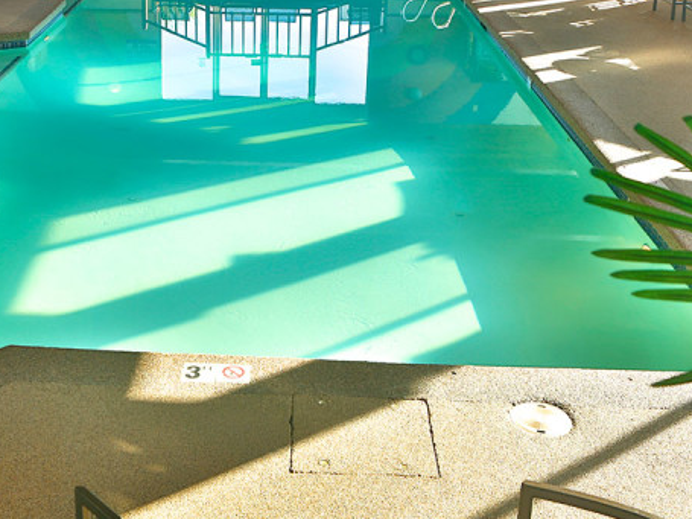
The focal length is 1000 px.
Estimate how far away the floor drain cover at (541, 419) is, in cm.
330.3
